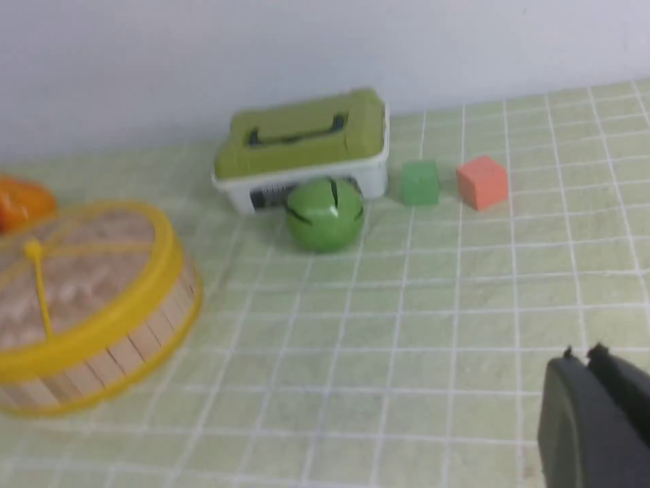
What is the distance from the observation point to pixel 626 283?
0.482m

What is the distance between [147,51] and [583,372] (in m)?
0.816

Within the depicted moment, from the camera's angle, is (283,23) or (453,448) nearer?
(453,448)

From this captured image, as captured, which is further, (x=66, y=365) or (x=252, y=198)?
(x=252, y=198)

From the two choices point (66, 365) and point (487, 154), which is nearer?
point (66, 365)

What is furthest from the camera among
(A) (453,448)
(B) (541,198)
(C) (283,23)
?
(C) (283,23)

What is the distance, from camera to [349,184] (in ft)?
1.926

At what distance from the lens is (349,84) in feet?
2.580

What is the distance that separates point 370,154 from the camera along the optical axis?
603 mm

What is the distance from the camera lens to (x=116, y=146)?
3.098 feet

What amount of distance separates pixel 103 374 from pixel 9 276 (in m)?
0.143

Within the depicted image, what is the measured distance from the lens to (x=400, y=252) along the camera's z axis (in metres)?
0.571

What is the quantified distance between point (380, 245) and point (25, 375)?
0.319 m

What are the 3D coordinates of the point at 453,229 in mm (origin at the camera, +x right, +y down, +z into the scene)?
(121, -14, 577)

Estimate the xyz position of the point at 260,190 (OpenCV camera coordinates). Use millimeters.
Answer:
(-68, -56, 649)

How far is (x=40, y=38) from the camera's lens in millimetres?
843

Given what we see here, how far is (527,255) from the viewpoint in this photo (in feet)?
1.737

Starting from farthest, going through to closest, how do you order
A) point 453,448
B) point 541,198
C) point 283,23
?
point 283,23
point 541,198
point 453,448

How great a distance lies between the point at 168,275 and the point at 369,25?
39.7 cm

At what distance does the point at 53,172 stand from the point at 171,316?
49.4cm

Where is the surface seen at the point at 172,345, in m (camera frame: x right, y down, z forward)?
(-0.133, 0.088, 0.536)

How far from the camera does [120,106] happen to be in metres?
0.891

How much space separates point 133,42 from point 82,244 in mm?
364
